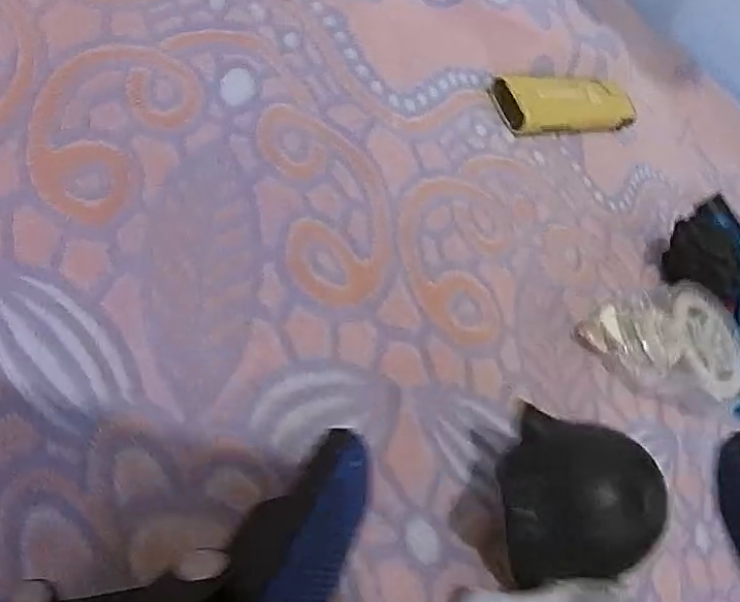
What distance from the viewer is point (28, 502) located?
3.55 inches

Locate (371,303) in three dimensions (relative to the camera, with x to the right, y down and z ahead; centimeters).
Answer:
(0.0, 0.0, 14.7)

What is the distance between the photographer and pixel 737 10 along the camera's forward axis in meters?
0.397

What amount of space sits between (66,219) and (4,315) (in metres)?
0.024

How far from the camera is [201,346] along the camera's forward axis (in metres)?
0.121

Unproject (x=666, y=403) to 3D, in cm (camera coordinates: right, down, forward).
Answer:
(9.3, 3.4, 18.4)

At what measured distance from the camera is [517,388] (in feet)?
0.513

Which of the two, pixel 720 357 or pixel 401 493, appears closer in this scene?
pixel 401 493

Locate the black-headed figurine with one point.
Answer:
[578, 565]

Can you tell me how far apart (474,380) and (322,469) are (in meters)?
0.061

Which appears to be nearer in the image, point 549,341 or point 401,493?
point 401,493

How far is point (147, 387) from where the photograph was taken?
11.1cm

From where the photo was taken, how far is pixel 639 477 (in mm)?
114

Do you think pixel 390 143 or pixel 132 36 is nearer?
pixel 132 36

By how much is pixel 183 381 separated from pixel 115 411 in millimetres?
15

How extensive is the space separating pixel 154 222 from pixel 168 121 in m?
0.029

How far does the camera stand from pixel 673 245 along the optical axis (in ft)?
0.687

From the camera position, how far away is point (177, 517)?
4.03 inches
